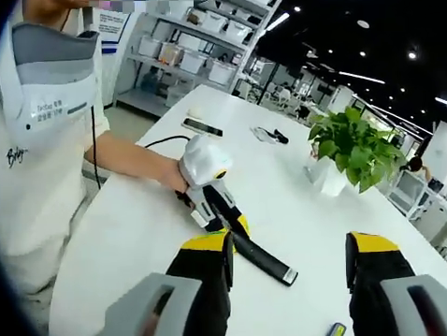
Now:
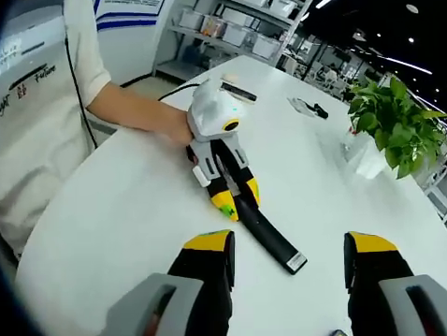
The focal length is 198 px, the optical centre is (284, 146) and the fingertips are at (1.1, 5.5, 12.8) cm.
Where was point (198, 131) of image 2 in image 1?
[193, 180]
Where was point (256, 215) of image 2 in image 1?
[249, 244]
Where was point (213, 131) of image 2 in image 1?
[206, 180]
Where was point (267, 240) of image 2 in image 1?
[262, 262]
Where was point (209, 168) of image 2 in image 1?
[205, 211]
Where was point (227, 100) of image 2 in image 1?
[216, 153]
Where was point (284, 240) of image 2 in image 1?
[276, 260]
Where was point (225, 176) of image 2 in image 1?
[218, 215]
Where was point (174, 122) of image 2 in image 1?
[166, 170]
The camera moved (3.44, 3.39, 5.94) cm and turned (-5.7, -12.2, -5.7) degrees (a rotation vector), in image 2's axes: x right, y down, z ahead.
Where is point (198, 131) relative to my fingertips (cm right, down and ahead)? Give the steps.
Same point in image 1: (193, 180)
Lens distortion: too large to triangulate
Depth by eye ~ 25.2 cm
Right of the camera ~ -11.7 cm
Down from the camera ~ -2.1 cm
From the fingertips = (right, down, depth) - fingertips = (-11.7, -2.1, 25.2) - (1.1, 5.5, 12.8) = (-12.8, -7.6, 12.4) cm
Between the fingers? no
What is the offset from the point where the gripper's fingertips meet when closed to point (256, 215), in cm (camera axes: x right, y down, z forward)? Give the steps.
Same point in image 1: (249, 244)
Lens distortion: too large to triangulate
Depth by eye ~ 27.6 cm
Right of the camera ~ -4.1 cm
Down from the camera ~ 10.1 cm
From the fingertips = (right, down, depth) - fingertips = (-4.1, 10.1, 27.6) - (1.1, 5.5, 12.8) = (-5.2, 4.6, 14.8) cm
Between the fingers? no
